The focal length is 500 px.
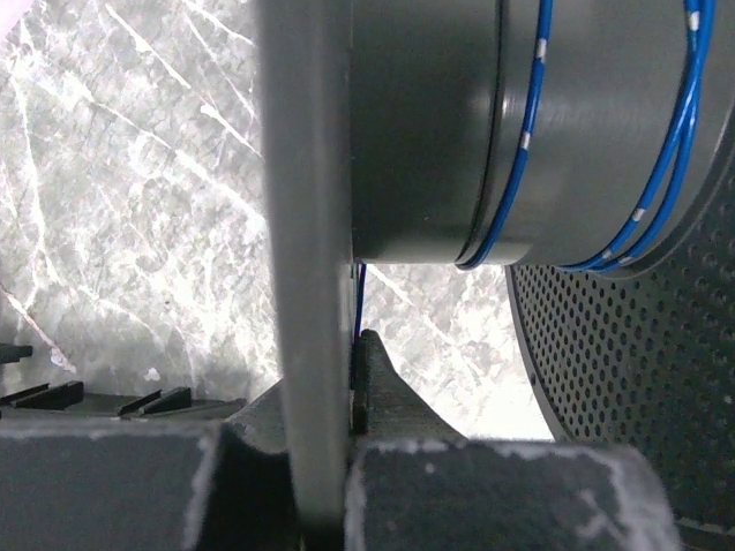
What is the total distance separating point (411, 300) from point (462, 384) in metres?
0.07

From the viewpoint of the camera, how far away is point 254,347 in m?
0.38

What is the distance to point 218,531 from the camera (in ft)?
0.12

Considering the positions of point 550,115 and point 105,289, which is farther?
point 105,289

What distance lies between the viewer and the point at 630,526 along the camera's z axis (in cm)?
3.0

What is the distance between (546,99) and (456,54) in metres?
0.02

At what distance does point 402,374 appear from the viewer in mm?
362

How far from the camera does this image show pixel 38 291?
0.40 m

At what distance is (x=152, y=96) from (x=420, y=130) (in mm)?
362

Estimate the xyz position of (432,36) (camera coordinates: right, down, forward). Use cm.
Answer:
(1.0, -3.8, 7.9)

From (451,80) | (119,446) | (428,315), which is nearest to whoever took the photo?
(119,446)

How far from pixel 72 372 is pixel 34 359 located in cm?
3.5

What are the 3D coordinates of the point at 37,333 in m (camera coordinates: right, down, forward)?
(-0.264, 0.047, 0.399)

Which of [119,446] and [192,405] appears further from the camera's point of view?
[192,405]

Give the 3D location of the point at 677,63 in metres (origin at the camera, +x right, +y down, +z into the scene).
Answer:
(0.050, -0.034, 0.079)

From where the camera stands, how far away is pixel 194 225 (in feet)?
1.24

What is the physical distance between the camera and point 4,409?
318 millimetres

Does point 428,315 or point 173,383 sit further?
point 173,383

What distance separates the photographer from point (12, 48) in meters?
0.39

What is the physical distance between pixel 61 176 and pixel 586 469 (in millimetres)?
449

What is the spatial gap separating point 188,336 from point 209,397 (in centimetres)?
4.9

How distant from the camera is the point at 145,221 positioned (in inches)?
15.11

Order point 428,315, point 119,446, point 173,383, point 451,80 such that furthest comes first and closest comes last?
point 173,383, point 428,315, point 451,80, point 119,446
